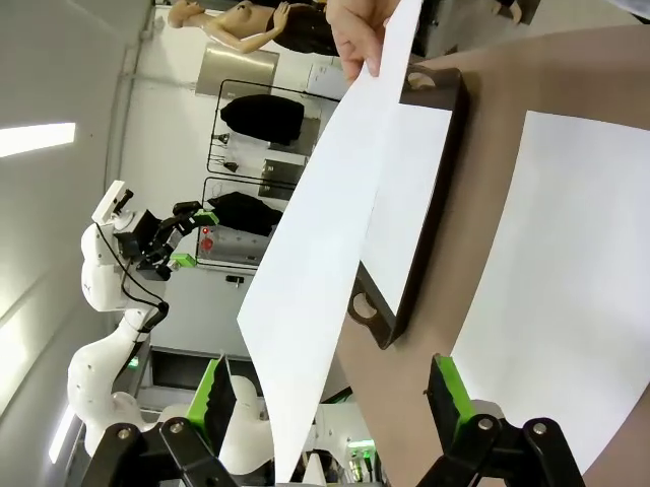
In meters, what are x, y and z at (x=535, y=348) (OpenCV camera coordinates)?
(0.175, 0.080, 0.267)

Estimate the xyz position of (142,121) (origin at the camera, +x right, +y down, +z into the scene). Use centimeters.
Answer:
(-209.7, -150.6, 363.3)

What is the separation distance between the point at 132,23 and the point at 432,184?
4.136 m

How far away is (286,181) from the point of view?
4.112 m

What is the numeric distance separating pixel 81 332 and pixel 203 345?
1.819 metres

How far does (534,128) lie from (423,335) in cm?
28.4

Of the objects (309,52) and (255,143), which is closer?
(309,52)

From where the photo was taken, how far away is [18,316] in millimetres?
2062

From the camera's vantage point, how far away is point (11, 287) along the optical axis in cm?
196.0

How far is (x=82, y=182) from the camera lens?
3.003 m

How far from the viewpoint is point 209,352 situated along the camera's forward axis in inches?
189.36

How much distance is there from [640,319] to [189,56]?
4.349 meters

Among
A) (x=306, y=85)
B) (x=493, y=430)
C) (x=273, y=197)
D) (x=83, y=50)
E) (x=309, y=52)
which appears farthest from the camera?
(x=273, y=197)

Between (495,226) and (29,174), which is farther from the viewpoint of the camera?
(29,174)

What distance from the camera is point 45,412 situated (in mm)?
2352

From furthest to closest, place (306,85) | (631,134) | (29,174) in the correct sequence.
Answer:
1. (306,85)
2. (29,174)
3. (631,134)

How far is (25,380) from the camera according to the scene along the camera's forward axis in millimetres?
2102

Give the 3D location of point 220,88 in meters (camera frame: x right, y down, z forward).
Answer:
(-1.169, -1.816, 3.659)

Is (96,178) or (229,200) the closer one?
(96,178)

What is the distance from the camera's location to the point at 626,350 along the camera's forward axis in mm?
181

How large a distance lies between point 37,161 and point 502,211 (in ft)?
10.063

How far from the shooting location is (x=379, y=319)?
56.8cm

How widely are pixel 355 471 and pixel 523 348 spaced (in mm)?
656
